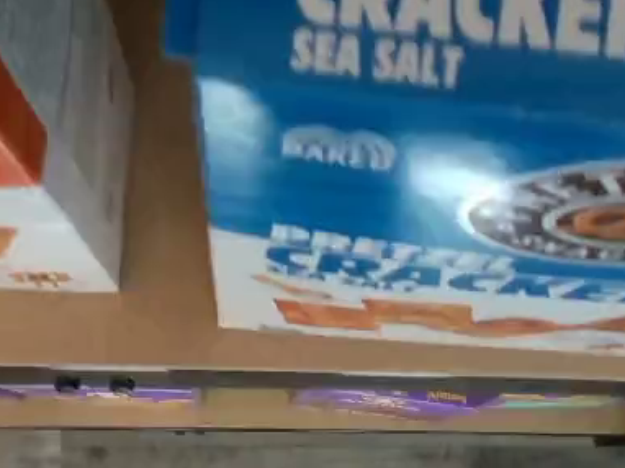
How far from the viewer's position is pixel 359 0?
0.403 ft

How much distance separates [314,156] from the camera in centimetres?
14.6

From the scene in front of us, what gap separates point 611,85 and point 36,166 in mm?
116

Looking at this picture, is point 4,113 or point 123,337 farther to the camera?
point 123,337

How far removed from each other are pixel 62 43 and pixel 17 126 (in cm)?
3.9

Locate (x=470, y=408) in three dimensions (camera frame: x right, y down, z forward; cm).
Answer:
(12.4, 13.6, 77.4)

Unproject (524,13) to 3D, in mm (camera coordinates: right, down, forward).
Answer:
(26, -27, 124)

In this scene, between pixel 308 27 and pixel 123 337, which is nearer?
pixel 308 27

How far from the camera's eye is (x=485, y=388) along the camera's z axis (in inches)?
14.54

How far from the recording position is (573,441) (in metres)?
1.032

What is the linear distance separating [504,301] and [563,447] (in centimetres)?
84.3

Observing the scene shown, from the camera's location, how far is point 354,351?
327 millimetres

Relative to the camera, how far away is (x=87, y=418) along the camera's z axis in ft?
3.127

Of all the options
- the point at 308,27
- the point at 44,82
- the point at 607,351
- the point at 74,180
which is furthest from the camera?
the point at 607,351

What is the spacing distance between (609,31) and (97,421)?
0.890m

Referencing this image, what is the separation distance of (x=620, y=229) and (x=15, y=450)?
0.931m

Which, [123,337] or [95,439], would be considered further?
[95,439]

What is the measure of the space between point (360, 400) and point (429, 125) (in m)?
0.696

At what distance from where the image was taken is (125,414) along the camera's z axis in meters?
0.953

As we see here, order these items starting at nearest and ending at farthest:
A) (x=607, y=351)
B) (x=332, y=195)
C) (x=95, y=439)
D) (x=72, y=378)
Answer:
(x=332, y=195) → (x=607, y=351) → (x=72, y=378) → (x=95, y=439)

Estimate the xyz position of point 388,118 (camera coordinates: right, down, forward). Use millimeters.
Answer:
(10, -15, 129)

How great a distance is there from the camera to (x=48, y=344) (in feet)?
1.054

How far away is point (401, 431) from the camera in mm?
996
